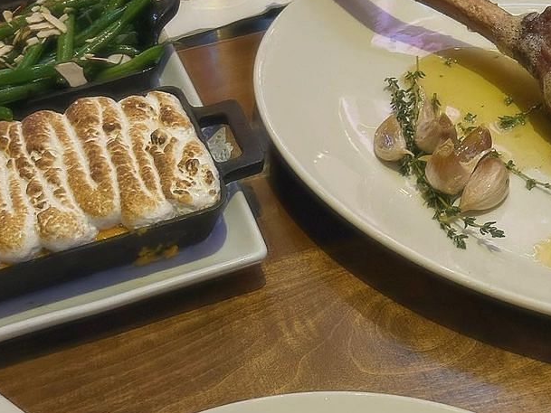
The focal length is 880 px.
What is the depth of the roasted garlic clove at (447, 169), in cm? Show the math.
Opposite edges: (434, 151), (460, 194)
True size ≈ 2.5 cm
Apparent size = sqrt((460 - 434)^2 + (194 - 151)^2) = 50 px
Depth = focal length * true size / apparent size = 880 * 2.5 / 50 = 44.0 cm
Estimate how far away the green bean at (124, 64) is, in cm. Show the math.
Opposite edges: (93, 75), (164, 55)
True size ≈ 4.1 cm
Apparent size = sqrt((164 - 93)^2 + (75 - 55)^2) = 74 px
Depth = focal length * true size / apparent size = 880 * 4.1 / 74 = 48.8 cm
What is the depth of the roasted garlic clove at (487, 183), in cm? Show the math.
Opposite edges: (496, 153), (467, 214)
True size ≈ 3.3 cm
Apparent size = sqrt((496 - 467)^2 + (214 - 153)^2) = 68 px
Depth = focal length * true size / apparent size = 880 * 3.3 / 68 = 42.7 cm
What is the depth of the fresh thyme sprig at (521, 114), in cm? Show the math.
Opposite edges: (496, 125), (542, 105)
True size ≈ 2.8 cm
Apparent size = sqrt((542 - 496)^2 + (125 - 105)^2) = 50 px
Depth = focal length * true size / apparent size = 880 * 2.8 / 50 = 49.3 cm
